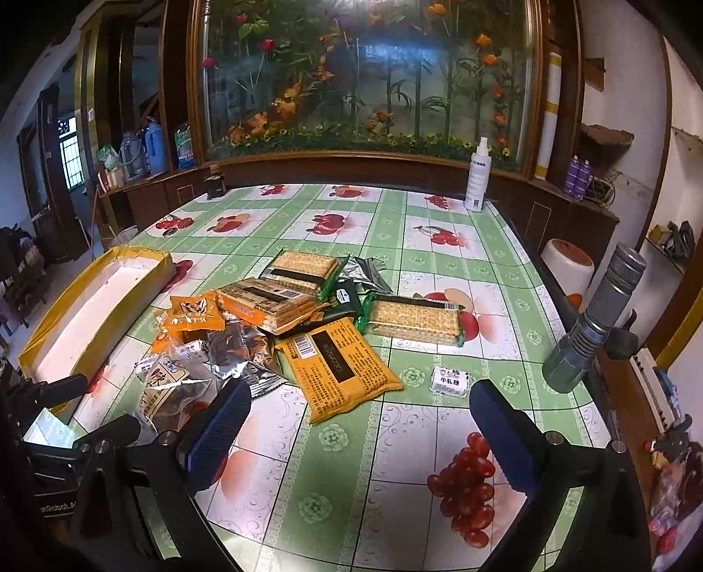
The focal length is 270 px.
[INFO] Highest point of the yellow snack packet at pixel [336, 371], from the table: 21 millimetres
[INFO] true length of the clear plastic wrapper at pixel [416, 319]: 99 millimetres
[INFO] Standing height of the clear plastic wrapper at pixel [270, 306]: 45 millimetres
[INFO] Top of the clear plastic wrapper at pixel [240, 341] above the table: 24 millimetres
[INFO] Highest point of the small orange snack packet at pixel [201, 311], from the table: 38 millimetres
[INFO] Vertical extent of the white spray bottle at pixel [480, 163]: 147 millimetres
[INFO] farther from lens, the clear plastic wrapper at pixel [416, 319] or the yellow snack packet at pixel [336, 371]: the clear plastic wrapper
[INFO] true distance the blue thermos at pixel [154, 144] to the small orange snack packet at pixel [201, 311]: 1704 millimetres
